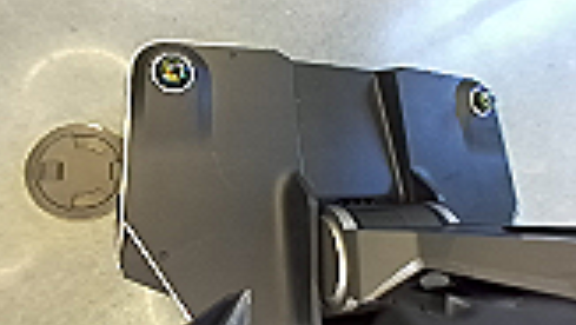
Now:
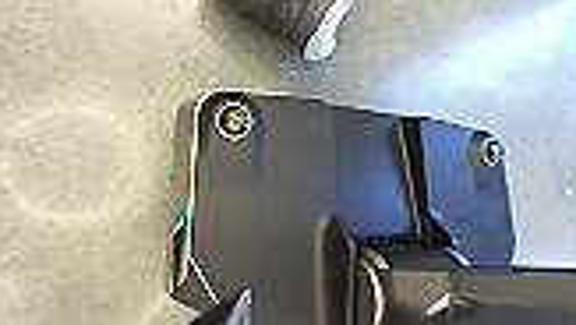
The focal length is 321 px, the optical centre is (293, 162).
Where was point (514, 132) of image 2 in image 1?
[516, 95]
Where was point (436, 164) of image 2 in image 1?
[417, 116]
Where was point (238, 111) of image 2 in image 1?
[177, 62]
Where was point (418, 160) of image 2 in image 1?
[397, 114]
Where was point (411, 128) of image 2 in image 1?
[387, 81]
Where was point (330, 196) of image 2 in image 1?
[290, 151]
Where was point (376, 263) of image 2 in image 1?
[341, 222]
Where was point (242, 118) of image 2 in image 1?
[181, 69]
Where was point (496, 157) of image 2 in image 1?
[487, 107]
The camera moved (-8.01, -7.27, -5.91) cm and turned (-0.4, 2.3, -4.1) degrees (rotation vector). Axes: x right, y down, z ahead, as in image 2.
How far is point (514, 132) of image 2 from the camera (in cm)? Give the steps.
In image 1: (516, 95)
Lens distortion: small
Without the rotation = (516, 95) rotated by (0.4, -2.3, 4.1) degrees = (502, 110)
Parallax in y = 110 − 132 = -22 px
Pixels from centre = 110 − 162 = -52 px
Depth = (focal length × move down − pixels from centre × move ahead) / parallax = (321 × (-7.27) − (-52) × (-5.91)) / (-22) = (-2333.67 − 307.32) / (-22) = -2640.99 / (-22) = 120.0 cm
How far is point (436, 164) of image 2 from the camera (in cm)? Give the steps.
In image 1: (417, 116)
Lens distortion: small
Without the rotation = (417, 116) rotated by (0.4, -2.3, 4.1) degrees = (406, 123)
Parallax in y = 123 − 164 = -41 px
Pixels from centre = 123 − 162 = -39 px
Depth = (focal length × move down − pixels from centre × move ahead) / parallax = (321 × (-7.27) − (-39) × (-5.91)) / (-41) = (-2333.67 − 230.49) / (-41) = -2564.16 / (-41) = 62.5 cm
